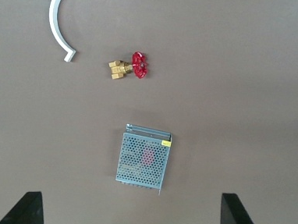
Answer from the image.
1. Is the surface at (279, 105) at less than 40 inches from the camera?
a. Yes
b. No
a.
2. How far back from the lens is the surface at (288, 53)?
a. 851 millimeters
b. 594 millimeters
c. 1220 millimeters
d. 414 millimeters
b.
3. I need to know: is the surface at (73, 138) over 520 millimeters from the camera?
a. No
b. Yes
b.
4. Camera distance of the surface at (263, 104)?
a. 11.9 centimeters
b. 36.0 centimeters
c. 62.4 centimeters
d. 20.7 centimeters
c.
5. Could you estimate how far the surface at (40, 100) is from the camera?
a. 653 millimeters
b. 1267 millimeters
a.
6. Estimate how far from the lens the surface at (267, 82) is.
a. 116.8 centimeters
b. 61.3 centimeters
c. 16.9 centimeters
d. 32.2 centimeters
b.
